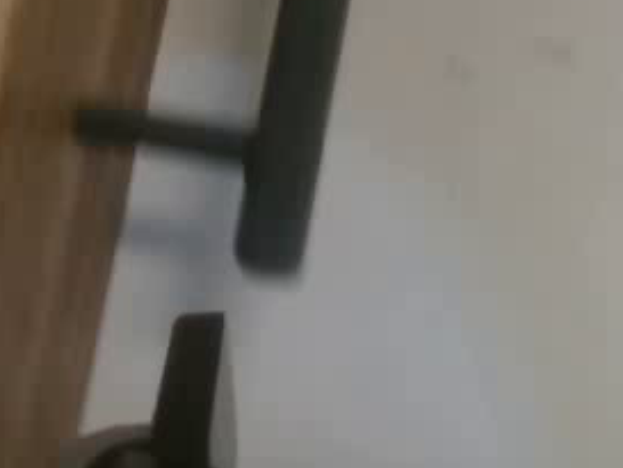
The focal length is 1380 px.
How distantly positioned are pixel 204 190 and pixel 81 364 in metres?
0.055

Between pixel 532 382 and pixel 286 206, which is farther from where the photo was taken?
pixel 532 382

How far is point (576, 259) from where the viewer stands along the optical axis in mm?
353

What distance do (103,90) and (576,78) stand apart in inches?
4.95

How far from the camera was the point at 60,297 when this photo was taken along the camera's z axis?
0.310 metres

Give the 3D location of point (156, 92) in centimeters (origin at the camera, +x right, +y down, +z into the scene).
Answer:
(-4.2, -3.8, 37.0)

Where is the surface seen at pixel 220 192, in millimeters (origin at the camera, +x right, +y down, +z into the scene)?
(-24, -11, 361)

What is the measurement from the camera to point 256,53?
0.370 metres

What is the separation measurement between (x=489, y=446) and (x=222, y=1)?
13.6cm

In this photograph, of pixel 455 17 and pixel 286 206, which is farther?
pixel 455 17

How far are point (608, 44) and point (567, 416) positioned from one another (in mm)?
97

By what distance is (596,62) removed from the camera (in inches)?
14.23

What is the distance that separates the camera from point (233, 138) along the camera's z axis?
0.324 meters

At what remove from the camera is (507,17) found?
1.199 feet

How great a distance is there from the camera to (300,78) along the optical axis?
0.304 meters

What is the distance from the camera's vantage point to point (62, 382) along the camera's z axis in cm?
32.6

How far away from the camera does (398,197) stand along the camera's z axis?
1.178 feet

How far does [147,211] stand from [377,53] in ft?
0.244

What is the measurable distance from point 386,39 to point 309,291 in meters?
0.071

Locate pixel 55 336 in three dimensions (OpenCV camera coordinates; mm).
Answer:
(-57, 23, 311)
